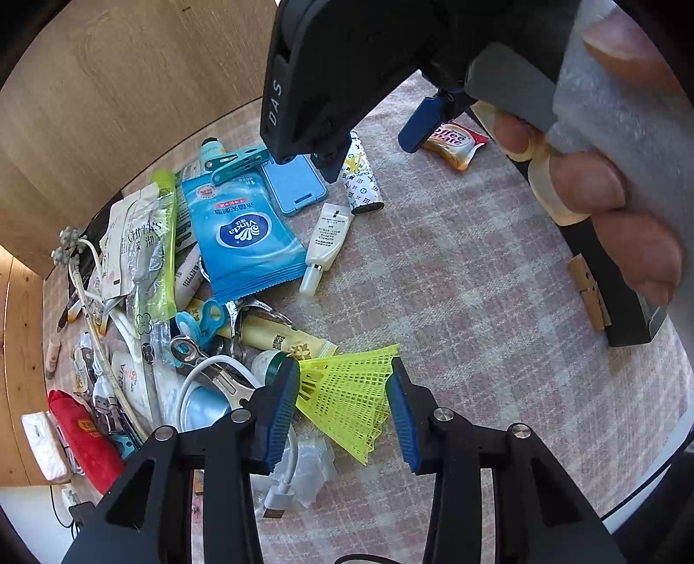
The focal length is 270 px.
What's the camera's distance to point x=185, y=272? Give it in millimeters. Approximately 152 millimeters.
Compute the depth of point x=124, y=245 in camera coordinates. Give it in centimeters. Approximately 14.5 centimeters.
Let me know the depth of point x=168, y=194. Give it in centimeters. Approximately 16.9 centimeters.
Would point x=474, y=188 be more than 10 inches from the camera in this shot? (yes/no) No.
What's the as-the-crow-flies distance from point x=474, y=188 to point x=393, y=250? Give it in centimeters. Approximately 8.0 centimeters.
